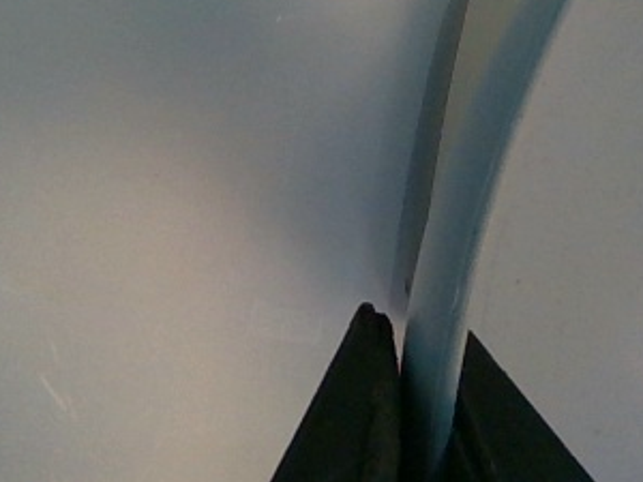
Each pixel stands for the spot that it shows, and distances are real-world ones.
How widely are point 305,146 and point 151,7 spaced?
111 millimetres

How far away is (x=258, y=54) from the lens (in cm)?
43.6

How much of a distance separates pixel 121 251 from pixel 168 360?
58 millimetres

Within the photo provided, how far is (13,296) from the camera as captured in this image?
366 millimetres

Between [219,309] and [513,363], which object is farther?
[219,309]

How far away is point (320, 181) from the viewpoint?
1.526 feet

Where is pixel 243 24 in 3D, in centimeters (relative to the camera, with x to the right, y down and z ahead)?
(-4.0, -11.1, 43.0)

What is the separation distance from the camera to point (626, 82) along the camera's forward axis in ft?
0.397

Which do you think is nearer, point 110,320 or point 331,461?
point 331,461

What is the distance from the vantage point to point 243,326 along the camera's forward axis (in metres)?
0.440

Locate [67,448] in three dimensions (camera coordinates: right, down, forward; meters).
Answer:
(-0.111, 0.090, 0.385)

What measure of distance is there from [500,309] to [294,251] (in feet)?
1.125

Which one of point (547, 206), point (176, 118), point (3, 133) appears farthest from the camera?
point (176, 118)

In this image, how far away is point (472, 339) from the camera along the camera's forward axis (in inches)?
3.56

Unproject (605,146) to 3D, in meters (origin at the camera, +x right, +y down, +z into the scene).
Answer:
(0.041, -0.014, 0.121)

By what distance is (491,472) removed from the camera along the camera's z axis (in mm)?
75

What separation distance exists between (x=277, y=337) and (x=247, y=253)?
1.89 inches

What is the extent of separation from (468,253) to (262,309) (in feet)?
1.201

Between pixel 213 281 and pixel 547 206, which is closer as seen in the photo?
pixel 547 206

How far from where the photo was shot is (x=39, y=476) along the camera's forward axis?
0.378 m

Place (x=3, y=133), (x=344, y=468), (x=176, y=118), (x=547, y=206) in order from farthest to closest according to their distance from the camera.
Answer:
(x=176, y=118) > (x=3, y=133) > (x=547, y=206) > (x=344, y=468)

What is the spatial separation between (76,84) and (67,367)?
0.125m

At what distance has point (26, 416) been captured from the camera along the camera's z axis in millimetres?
373
